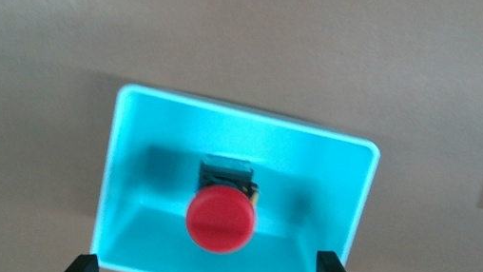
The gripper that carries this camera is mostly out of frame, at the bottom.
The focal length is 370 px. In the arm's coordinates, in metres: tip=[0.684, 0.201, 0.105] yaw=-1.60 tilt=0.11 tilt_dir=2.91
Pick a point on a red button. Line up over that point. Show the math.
Red button: pixel (221, 217)
Where the gripper would land: (214, 227)
Error right in the image ≈ 0.004 m
Error up in the image ≈ 0.006 m
Image right, in the arm's axes = (cos(yaw), sin(yaw)) = (cos(-1.60), sin(-1.60)) = (-0.029, -1.000)
Image up, in the arm's axes = (-sin(yaw), cos(yaw)) = (1.000, -0.029)
Move = error right × image right + error up × image up = 0.004 × (-0.029, -1.000) + 0.006 × (1.000, -0.029) = (0.006, -0.004) m
Target = tip + move = (0.684, 0.201) + (0.006, -0.004) = (0.690, 0.197) m
Distance to move = √(0.006² + (-0.004)²) = 0.007 m
Already lined up (within 0.02 m)? 0.007 < 0.02, so yes
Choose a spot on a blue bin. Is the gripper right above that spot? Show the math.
Blue bin: pixel (313, 172)
Where the gripper would land: (214, 227)
Error right in the image ≈ 0.067 m
Error up in the image ≈ 0.004 m
Image right, in the arm's axes = (cos(yaw), sin(yaw)) = (cos(-1.60), sin(-1.60)) = (-0.029, -1.000)
Image up, in the arm's axes = (-sin(yaw), cos(yaw)) = (1.000, -0.029)
Move = error right × image right + error up × image up = 0.067 × (-0.029, -1.000) + 0.004 × (1.000, -0.029) = (0.002, -0.067) m
Target = tip + move = (0.684, 0.201) + (0.002, -0.067) = (0.686, 0.134) m
Distance to move = √(0.002² + (-0.067)²) = 0.067 m
Lined up (within 0.02 m)? 0.067 ≥ 0.02, so no
